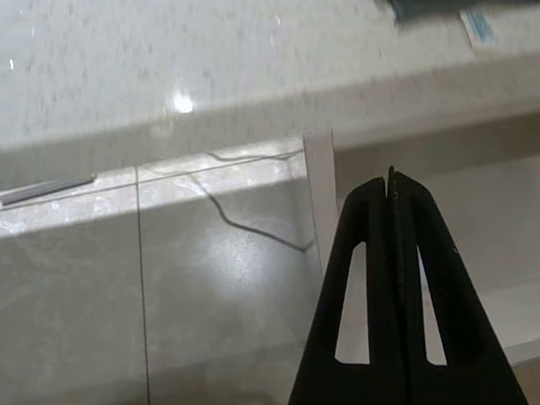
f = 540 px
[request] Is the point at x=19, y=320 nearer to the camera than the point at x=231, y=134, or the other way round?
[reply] The point at x=231, y=134
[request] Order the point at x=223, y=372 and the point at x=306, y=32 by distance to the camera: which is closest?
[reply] The point at x=306, y=32
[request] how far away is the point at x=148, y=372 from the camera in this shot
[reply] 42.9 inches
